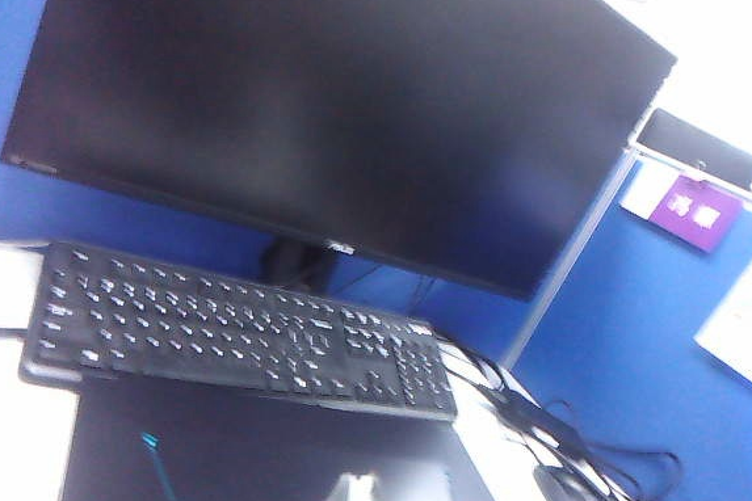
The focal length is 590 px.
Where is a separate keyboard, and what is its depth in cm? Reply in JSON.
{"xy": [114, 314], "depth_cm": 51.2}
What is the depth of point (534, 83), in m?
0.628
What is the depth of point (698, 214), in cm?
83.0
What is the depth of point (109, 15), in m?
0.442
